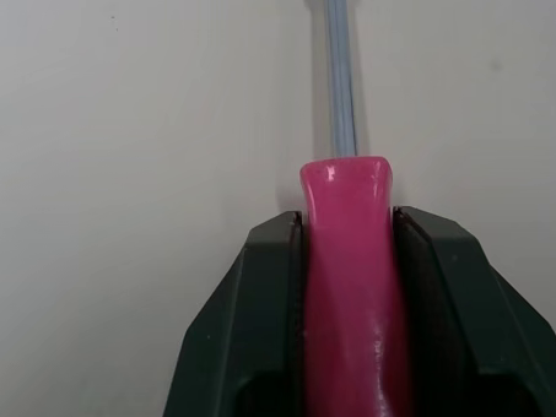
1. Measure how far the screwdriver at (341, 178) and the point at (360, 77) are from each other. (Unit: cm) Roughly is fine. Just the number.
4
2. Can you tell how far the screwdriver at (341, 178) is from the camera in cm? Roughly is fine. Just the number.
9
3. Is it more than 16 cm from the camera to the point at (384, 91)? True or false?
false
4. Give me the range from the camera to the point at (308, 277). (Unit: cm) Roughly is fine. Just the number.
9
